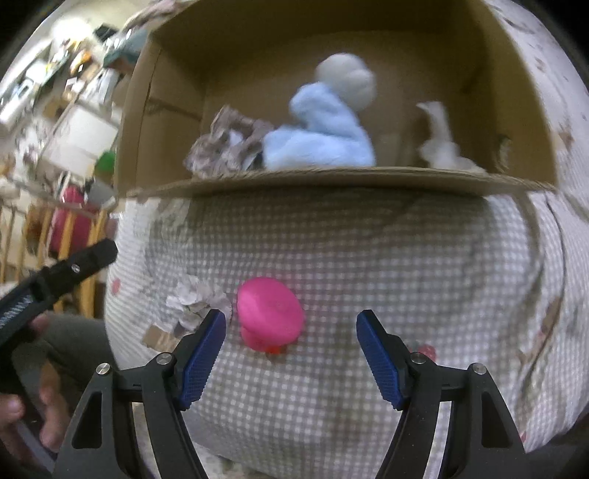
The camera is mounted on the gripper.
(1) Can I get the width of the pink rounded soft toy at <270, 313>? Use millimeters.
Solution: About 45 mm, judging by the image.
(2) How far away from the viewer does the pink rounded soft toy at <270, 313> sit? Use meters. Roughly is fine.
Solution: Depth: 0.13 m.
